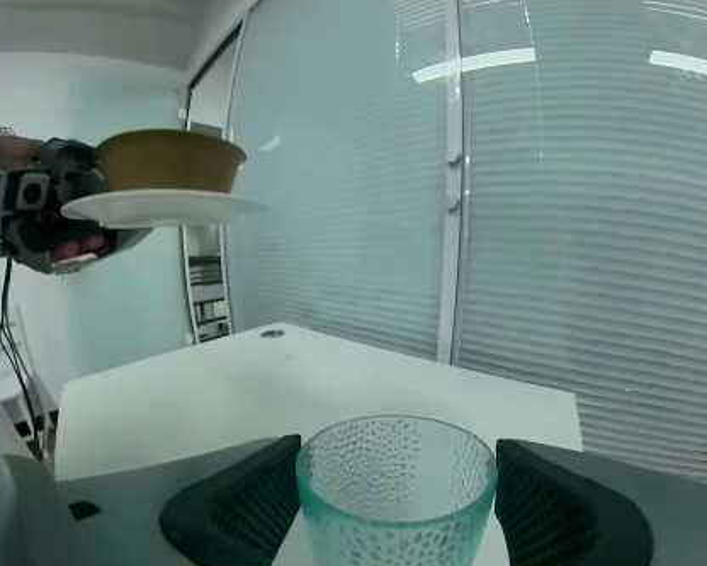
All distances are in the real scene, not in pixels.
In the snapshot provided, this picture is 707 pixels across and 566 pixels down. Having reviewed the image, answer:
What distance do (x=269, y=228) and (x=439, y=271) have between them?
67.8 cm

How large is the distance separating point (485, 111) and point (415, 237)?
0.323m

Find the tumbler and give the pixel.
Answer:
[398,546]

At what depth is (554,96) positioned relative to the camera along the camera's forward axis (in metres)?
0.357

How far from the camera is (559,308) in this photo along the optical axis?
392mm

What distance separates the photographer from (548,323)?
0.408 m

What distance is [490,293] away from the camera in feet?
1.585

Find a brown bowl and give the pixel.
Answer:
(172, 155)

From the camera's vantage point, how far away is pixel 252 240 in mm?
1054

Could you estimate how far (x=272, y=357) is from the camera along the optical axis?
0.542 m

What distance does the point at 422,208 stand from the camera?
57.8 centimetres

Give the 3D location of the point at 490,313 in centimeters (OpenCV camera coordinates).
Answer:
(28.5, 6.1, 48.5)

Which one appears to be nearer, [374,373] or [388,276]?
[374,373]

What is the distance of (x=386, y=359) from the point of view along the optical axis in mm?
517

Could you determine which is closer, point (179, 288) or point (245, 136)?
point (245, 136)

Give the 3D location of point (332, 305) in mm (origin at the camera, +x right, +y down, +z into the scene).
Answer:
(-67, 68, 797)

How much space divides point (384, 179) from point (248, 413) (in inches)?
23.11

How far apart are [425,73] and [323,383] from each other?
28.93 inches

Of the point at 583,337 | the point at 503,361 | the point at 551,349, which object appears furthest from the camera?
the point at 503,361
